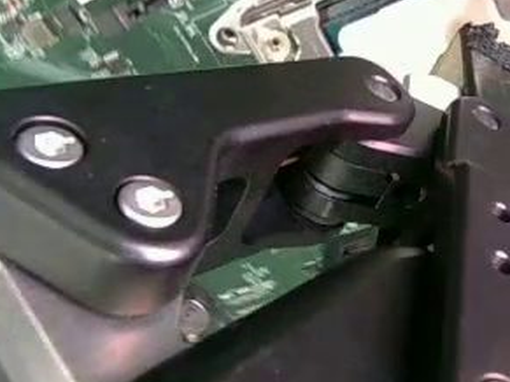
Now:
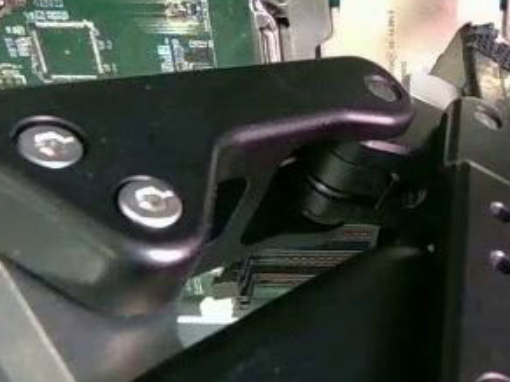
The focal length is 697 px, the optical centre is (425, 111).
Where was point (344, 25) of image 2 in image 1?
hidden
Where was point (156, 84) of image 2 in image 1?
on the gripper
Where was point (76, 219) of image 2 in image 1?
on the gripper
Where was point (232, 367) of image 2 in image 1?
on the gripper
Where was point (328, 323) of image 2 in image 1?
on the gripper
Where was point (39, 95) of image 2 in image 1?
on the gripper
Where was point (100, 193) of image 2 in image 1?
on the gripper
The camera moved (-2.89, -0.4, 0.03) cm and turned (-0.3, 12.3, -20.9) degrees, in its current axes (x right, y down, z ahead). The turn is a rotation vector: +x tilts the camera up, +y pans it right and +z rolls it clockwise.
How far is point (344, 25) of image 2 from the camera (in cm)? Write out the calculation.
Same point in image 1: hidden, so can't triangulate
Depth by eye ≈ 16.8 cm
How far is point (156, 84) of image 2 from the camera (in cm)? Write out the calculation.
Same point in image 1: it moves with the camera, so can't triangulate
Depth by eye ≈ 9.1 cm
